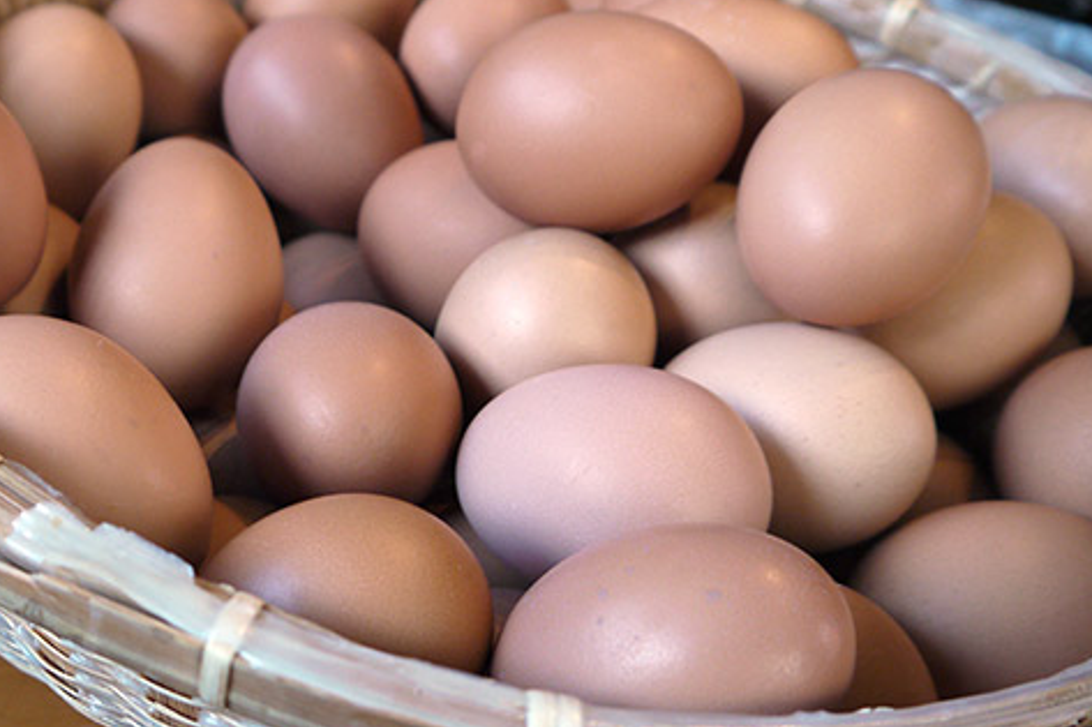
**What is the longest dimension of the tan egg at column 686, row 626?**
55 millimetres

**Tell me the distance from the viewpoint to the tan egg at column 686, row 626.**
282 millimetres

